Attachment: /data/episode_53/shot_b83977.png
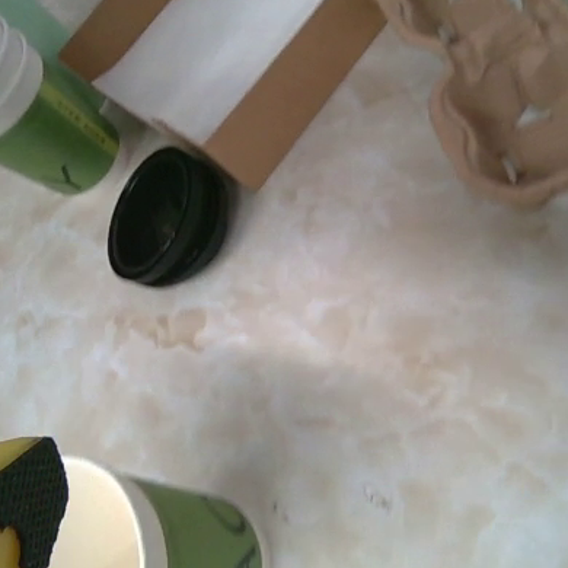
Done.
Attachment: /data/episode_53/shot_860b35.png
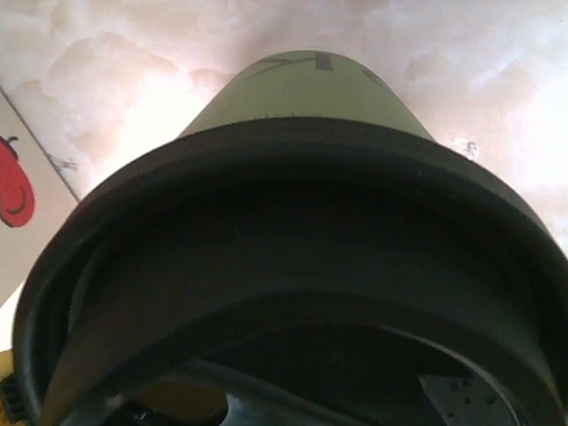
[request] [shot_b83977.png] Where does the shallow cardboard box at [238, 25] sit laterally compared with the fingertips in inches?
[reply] left: 3.0
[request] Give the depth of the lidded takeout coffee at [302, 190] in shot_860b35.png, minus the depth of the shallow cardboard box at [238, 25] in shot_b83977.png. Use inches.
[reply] -14.7
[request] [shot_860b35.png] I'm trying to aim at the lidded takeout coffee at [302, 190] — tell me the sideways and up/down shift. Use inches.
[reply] left: 0.0 and up: 1.7
